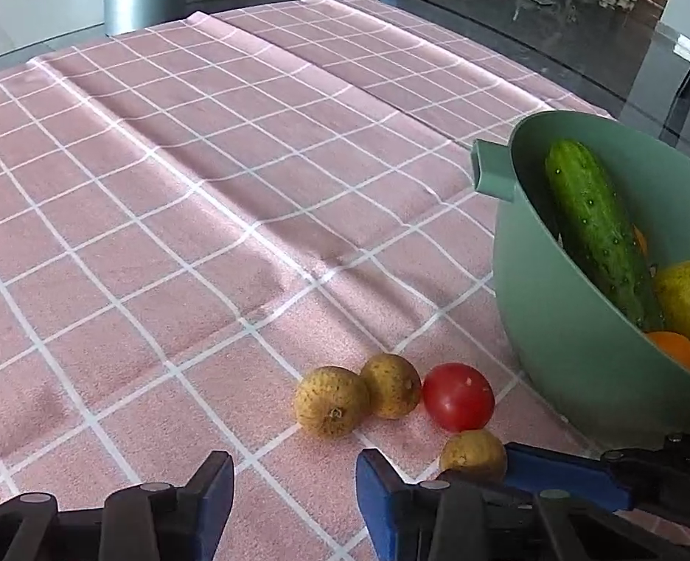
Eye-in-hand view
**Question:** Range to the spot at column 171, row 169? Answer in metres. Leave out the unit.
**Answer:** 0.298

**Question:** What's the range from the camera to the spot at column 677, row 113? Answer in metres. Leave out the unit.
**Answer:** 2.057

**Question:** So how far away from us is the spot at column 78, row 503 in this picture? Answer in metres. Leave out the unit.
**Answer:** 0.160

